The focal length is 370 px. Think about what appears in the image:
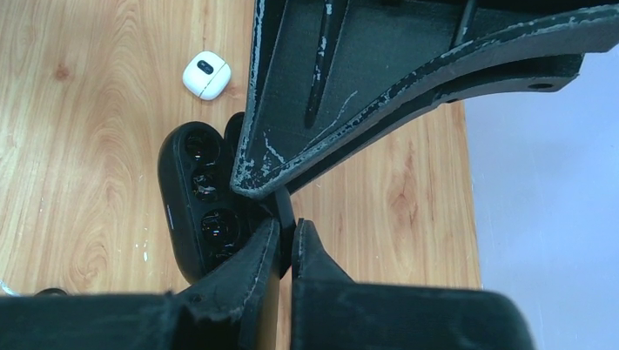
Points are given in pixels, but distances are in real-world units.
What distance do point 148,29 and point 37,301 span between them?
449 millimetres

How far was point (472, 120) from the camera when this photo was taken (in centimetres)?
64.7

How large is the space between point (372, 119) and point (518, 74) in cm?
5.2

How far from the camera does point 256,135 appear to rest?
13.2 cm

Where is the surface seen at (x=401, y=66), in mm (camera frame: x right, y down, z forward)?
(28, -33, 115)

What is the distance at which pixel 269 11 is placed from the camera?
12.1 cm

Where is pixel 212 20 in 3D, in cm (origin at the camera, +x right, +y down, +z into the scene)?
(-11.9, -18.9, 45.8)

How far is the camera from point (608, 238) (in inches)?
17.82

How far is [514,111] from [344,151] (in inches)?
21.31

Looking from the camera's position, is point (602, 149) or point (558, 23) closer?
point (558, 23)

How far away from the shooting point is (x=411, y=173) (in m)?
0.565

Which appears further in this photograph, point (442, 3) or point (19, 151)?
point (19, 151)

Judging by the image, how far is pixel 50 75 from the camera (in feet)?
1.168

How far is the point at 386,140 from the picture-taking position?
555mm

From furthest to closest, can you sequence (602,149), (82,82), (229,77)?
(602,149) > (229,77) > (82,82)

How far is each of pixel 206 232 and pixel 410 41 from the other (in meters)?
0.093

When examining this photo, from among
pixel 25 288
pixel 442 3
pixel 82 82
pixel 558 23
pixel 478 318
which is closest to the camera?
pixel 478 318

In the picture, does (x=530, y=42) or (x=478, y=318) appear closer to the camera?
(x=478, y=318)

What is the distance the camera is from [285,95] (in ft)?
0.419

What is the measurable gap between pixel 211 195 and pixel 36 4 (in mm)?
371

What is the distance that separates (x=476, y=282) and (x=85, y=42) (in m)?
0.612

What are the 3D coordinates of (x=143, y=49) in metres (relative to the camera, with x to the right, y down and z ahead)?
(-0.183, -0.138, 0.407)

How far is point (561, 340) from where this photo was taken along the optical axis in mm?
478
